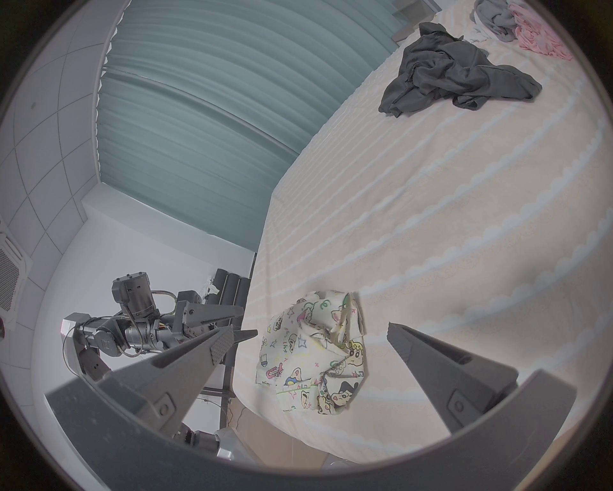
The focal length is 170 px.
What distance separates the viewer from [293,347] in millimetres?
303

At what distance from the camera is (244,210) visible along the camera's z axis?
78.77 inches

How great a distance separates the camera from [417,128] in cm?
28.0

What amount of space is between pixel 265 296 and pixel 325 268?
323 millimetres

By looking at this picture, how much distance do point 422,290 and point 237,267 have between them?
8.086 feet

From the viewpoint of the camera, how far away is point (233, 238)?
2355 mm

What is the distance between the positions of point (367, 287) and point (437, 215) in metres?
0.16

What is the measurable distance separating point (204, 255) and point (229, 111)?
1.80m

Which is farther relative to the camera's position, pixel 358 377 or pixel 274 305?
pixel 274 305

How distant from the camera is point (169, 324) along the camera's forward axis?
0.617 feet

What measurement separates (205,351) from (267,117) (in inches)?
62.93

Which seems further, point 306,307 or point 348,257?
point 348,257

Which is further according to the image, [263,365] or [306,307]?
[263,365]

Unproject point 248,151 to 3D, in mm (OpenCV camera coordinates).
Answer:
(-551, -902, 1402)

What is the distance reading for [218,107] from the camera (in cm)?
105.1

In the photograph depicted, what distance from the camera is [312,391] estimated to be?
0.21m

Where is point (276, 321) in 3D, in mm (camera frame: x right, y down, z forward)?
(-69, 176, 361)

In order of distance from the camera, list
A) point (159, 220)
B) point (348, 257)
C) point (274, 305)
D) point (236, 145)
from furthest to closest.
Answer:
point (159, 220), point (236, 145), point (274, 305), point (348, 257)

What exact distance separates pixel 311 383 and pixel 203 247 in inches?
94.96

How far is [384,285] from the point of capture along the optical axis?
0.24 meters

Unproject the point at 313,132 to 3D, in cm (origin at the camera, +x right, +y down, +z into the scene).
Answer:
(6.1, -99.0, 127.0)

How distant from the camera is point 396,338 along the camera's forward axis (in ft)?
0.26

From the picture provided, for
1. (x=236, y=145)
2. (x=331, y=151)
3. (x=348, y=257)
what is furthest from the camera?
(x=236, y=145)
